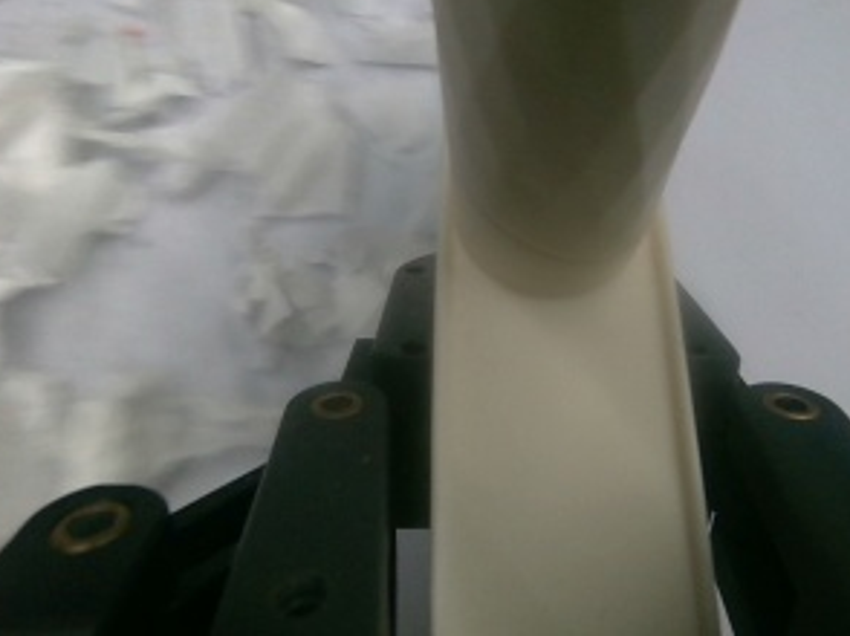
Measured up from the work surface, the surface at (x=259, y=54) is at 0 cm.
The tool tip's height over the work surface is 4 cm.
